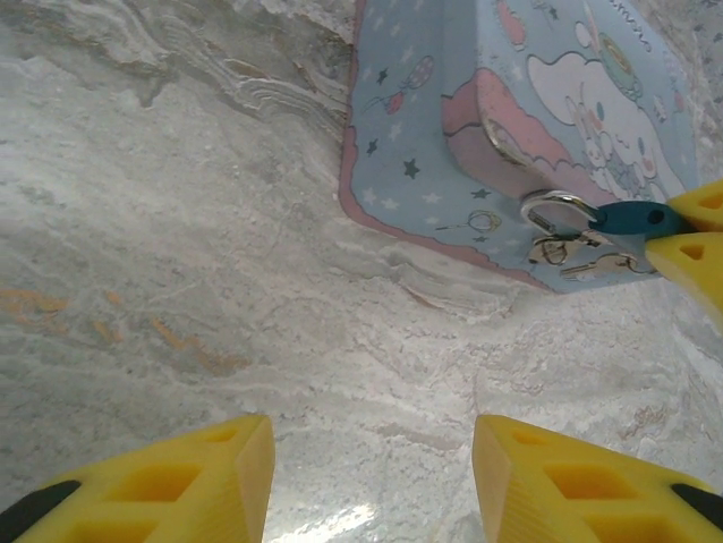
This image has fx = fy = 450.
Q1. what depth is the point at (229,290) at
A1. 14.5cm

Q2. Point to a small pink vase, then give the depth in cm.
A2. Not visible

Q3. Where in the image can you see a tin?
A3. (452,112)

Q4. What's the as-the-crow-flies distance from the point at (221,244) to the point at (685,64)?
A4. 66.7cm

